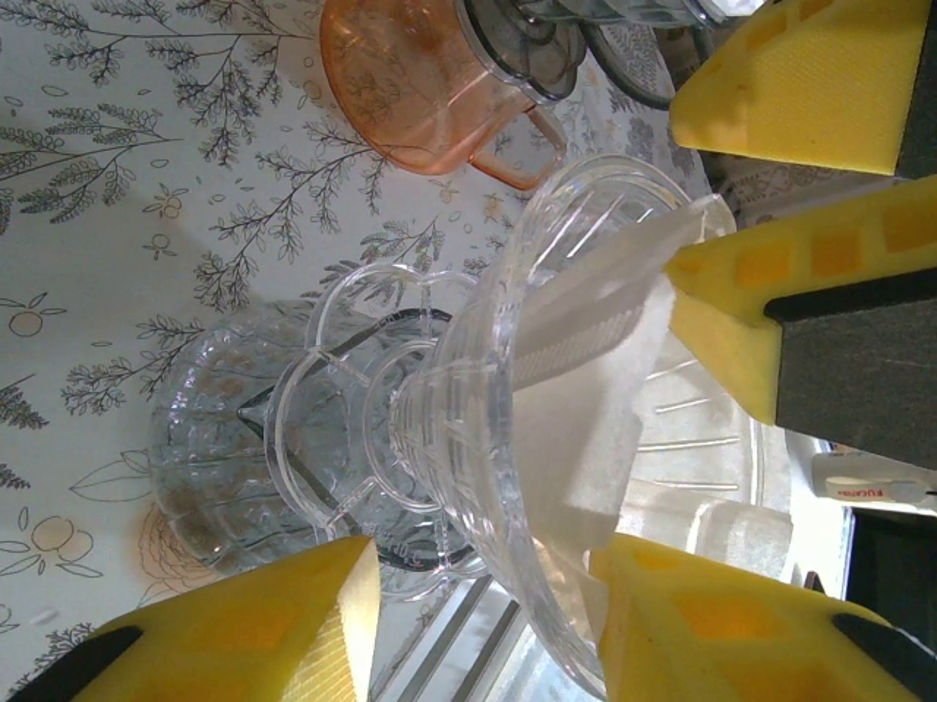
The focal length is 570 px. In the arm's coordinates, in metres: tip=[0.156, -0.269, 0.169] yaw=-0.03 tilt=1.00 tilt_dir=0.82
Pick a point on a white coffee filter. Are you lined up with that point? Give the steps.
White coffee filter: pixel (586, 410)
Where the gripper would land, going straight down: (484, 560)
Offset right in the picture ≈ 0.009 m
Offset up in the picture ≈ 0.024 m
Picture right, in the arm's axes = (cos(yaw), sin(yaw)) = (cos(-0.03), sin(-0.03)) = (1.000, -0.030)
Picture up, in the arm's axes = (-sin(yaw), cos(yaw)) = (0.030, 1.000)
Move = offset right × picture right + offset up × picture up = 0.009 × (1.000, -0.030) + 0.024 × (0.030, 1.000) = (0.010, 0.024) m
New position = tip + move = (0.156, -0.269) + (0.010, 0.024) = (0.166, -0.245) m
Length of the move = √(0.010² + 0.024²) = 0.026 m
Lined up (within 0.02 m)? 0.026 ≥ 0.02, so no
